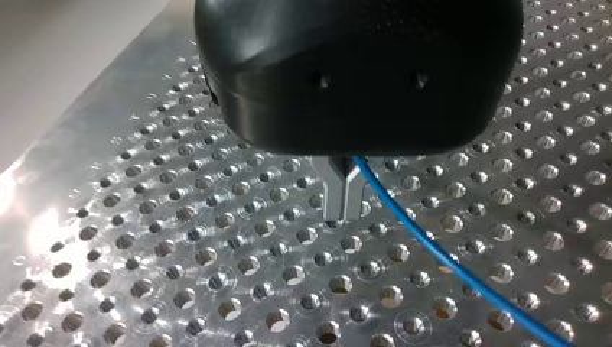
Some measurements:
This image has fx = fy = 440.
Calculate the distance from pixel (573, 291) to pixel (35, 243). [centimeters] Tell me briefly. -> A string stretched from pixel (573, 291) to pixel (35, 243) would measure 23.2 centimeters.
What distance separates pixel (260, 289) from the camera, in centimeters? Tell me briefly. -> The distance between the lens and pixel (260, 289) is 18.1 centimeters.
Which is at a greater distance from the camera, pixel (159, 45) or pixel (132, 245)? Tell me briefly. -> Of pixel (159, 45) and pixel (132, 245), the one with the larger depth is pixel (159, 45).
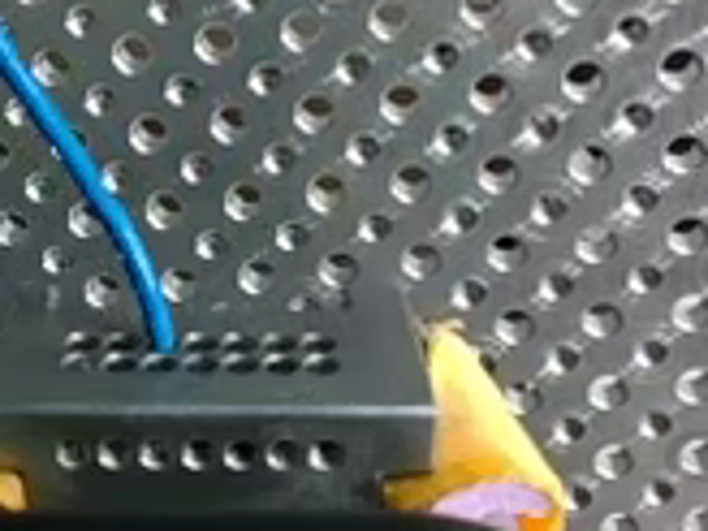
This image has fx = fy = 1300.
Calculate the distance from pixel (533, 239) to pixel (515, 49). [centimeters] Tell me briefly. -> A string stretched from pixel (533, 239) to pixel (515, 49) would measure 4.7 centimeters.
What distance separates pixel (360, 127) from the camera, in centimeters? Tell me briefly. -> The distance between the lens and pixel (360, 127) is 30.4 centimeters.
Which is at a greater distance from the camera, pixel (386, 416) or pixel (218, 196)? Tell me briefly. -> Of pixel (386, 416) and pixel (218, 196), the one with the larger depth is pixel (218, 196).
